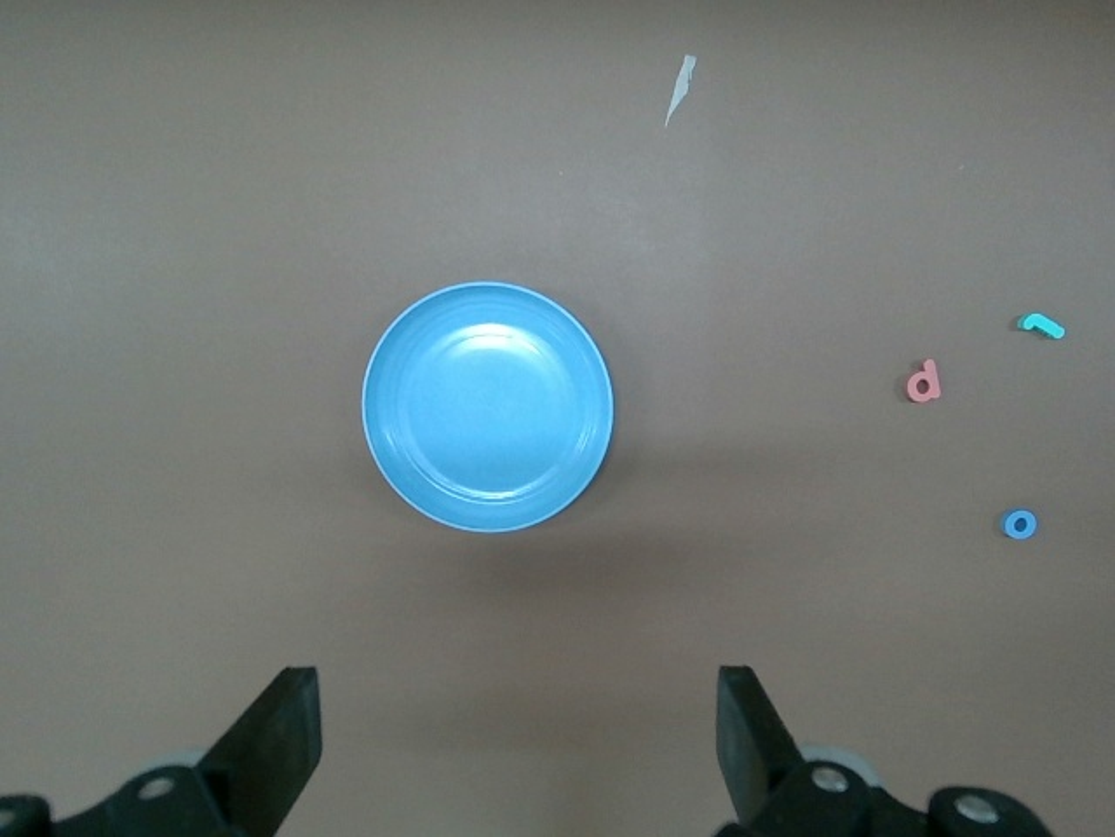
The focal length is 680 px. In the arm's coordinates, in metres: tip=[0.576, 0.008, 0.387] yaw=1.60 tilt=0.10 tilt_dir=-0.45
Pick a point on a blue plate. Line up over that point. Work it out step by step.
Blue plate: pixel (486, 403)
Where the gripper would land: (571, 420)
Gap right in the picture ≈ -0.068 m
Gap up in the picture ≈ 0.015 m
Picture right, in the arm's axes = (cos(yaw), sin(yaw)) = (cos(1.60), sin(1.60)) = (-0.029, 1.000)
Picture up, in the arm's axes = (-sin(yaw), cos(yaw)) = (-1.000, -0.029)
Move = gap right × picture right + gap up × picture up = -0.068 × (-0.029, 1.000) + 0.015 × (-1.000, -0.029) = (-0.013, -0.068) m
New position = tip + move = (0.576, 0.008) + (-0.013, -0.068) = (0.563, -0.060) m
Length of the move = √((-0.013)² + (-0.068)²) = 0.069 m
Lined up already (within 0.02 m)? 0.069 ≥ 0.02, so no
